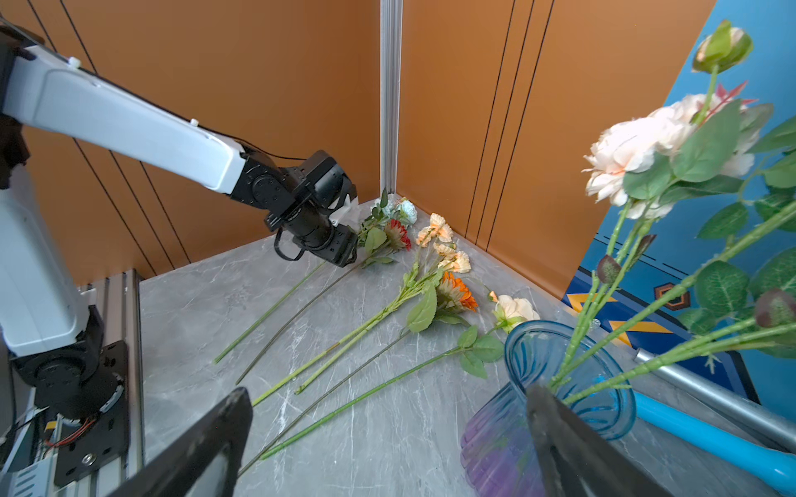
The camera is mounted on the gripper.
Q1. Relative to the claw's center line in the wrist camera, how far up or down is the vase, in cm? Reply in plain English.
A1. Seen from the wrist camera, the vase sits off the gripper axis vertically, at 23.2 centimetres down.

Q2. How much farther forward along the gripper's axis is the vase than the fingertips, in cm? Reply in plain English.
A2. The forward distance from the fingertips along the gripper's axis to the vase is 10.9 centimetres.

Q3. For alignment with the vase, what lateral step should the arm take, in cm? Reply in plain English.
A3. The left-right offset of the vase with respect to the end effector is 11.5 centimetres right.

